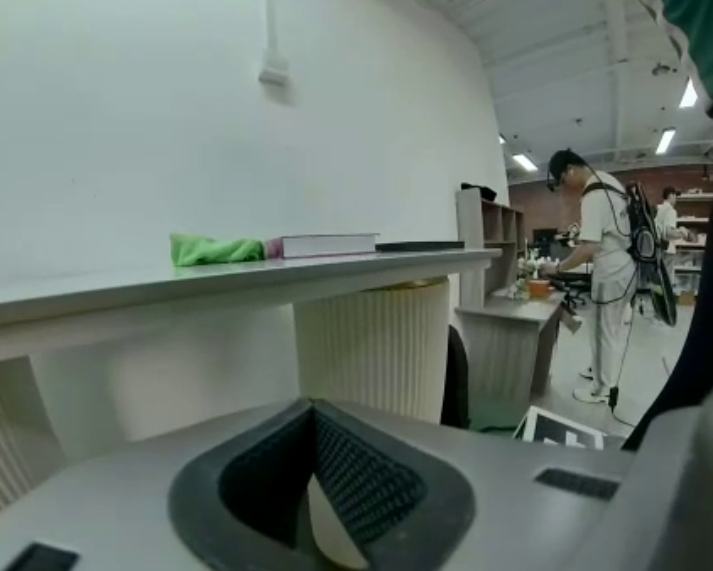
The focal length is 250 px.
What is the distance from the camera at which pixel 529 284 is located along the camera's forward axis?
4.745 feet

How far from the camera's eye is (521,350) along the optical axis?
115.4 cm

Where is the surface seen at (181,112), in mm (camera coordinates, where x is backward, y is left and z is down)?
(-448, 405, -426)

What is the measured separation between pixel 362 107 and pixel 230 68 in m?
0.471

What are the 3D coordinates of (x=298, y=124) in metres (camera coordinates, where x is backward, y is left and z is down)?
(-0.655, 0.156, -0.475)

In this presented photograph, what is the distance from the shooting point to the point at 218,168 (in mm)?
527

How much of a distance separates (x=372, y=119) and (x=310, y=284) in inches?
36.09

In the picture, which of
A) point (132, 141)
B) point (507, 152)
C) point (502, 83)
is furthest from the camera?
point (507, 152)

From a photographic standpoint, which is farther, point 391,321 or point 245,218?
point 245,218

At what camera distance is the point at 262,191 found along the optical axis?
1.991 ft

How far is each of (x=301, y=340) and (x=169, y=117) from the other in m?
0.602

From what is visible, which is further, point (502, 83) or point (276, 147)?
point (502, 83)

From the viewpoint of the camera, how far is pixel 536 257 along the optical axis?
345.5 centimetres

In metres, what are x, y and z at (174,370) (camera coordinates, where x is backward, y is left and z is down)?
(-0.497, 0.426, 0.212)

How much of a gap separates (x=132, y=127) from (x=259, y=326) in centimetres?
59.3

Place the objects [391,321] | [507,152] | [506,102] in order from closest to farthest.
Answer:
[391,321] → [506,102] → [507,152]

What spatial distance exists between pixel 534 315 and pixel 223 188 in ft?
4.376

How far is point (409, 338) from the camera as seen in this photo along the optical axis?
0.361 m

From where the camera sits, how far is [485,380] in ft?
4.269

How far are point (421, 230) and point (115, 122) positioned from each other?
107.1 centimetres

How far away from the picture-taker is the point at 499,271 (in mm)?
1656

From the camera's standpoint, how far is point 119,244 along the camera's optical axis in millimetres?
398

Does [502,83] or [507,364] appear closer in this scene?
[507,364]
